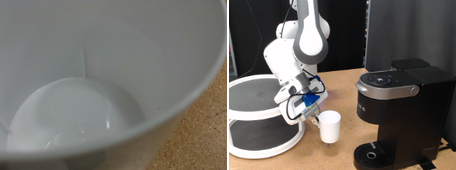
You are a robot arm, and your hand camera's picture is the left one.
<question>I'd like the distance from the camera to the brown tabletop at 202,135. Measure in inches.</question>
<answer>7.9 inches from the camera.</answer>
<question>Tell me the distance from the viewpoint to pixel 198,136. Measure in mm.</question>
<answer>I'd say 199 millimetres.</answer>
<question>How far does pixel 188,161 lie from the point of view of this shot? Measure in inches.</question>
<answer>Around 7.3 inches.</answer>
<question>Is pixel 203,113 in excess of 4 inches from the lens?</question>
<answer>Yes</answer>
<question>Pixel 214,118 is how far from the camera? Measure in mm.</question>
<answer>Roughly 211 millimetres from the viewpoint.</answer>
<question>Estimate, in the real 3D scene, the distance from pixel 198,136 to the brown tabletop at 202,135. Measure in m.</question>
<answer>Close to 0.004 metres.</answer>
